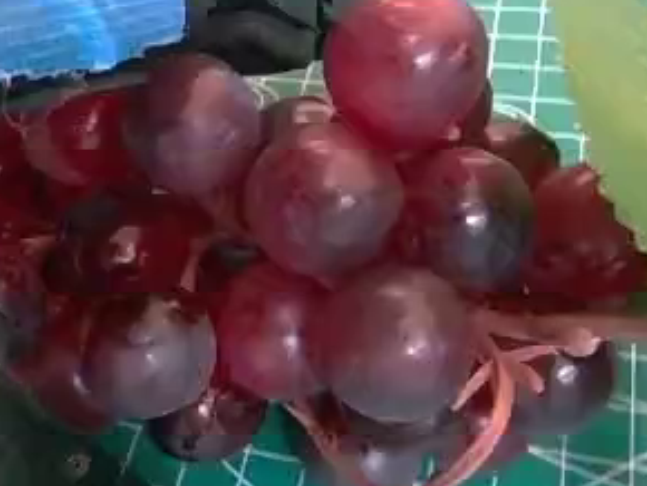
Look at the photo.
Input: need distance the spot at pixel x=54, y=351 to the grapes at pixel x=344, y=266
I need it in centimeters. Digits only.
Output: 3.8
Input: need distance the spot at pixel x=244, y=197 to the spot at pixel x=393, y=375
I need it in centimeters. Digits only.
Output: 2.9
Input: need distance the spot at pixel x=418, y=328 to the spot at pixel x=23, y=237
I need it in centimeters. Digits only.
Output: 5.6
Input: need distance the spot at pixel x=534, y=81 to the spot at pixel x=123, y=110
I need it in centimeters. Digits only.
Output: 10.7
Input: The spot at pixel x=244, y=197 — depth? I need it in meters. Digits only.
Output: 0.111
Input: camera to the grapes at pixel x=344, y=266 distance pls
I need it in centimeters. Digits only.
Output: 10.5
